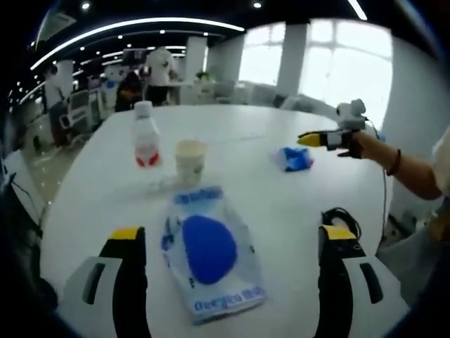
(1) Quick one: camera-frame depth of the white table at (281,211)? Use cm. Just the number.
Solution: 27.9
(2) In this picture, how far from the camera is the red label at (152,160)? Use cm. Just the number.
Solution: 24.2
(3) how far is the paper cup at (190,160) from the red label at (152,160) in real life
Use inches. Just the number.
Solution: 2.7
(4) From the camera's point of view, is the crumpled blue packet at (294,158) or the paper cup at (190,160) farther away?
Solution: crumpled blue packet
